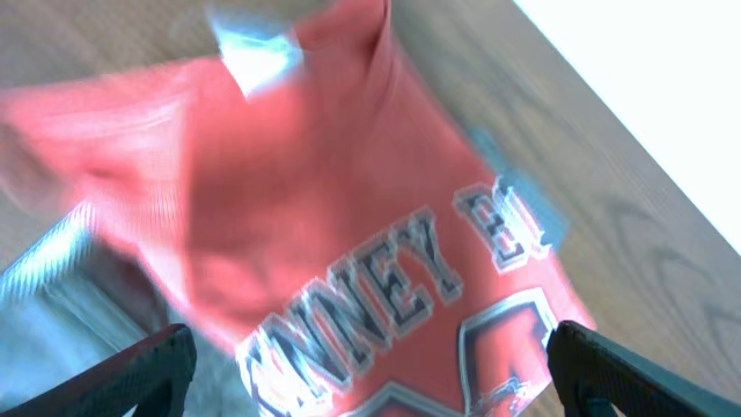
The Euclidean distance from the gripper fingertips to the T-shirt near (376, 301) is 8.7 centimetres.
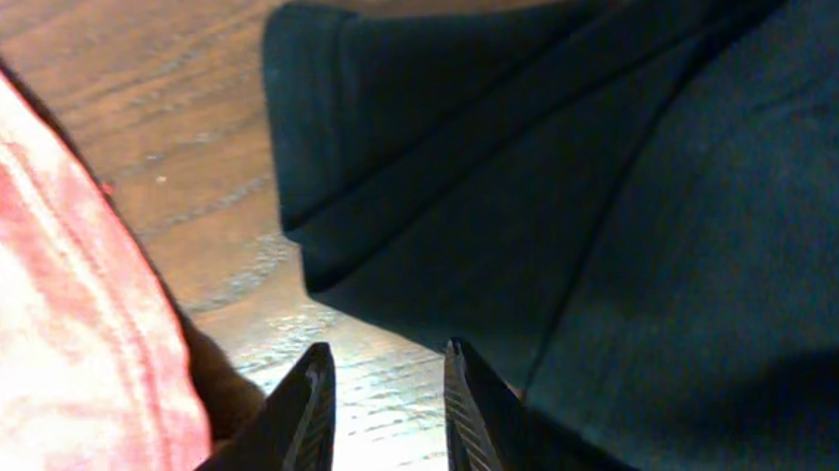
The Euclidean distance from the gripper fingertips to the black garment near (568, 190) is 6.4 centimetres.
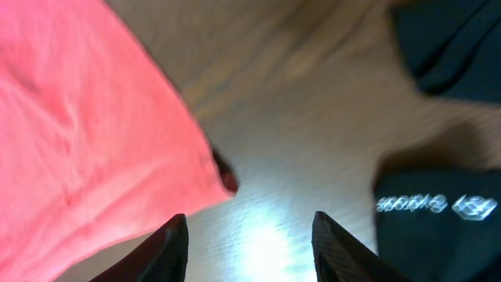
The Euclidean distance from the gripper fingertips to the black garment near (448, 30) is 19.8 centimetres.
